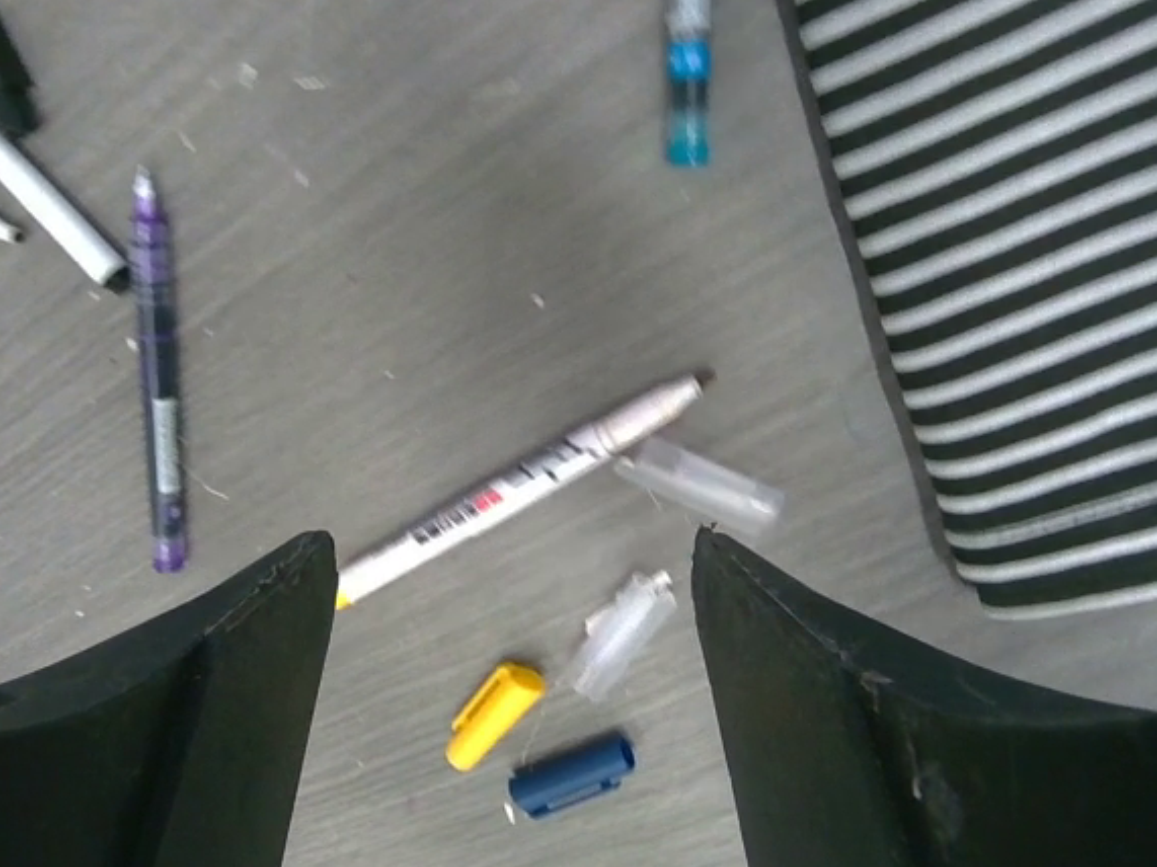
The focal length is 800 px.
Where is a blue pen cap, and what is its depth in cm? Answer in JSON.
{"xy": [558, 782], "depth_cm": 25.0}
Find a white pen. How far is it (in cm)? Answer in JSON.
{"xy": [594, 444], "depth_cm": 21.3}
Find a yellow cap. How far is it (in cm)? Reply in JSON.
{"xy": [513, 687], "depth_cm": 23.9}
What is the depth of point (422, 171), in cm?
20.6
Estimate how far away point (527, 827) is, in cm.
26.9
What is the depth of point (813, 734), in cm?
8.8
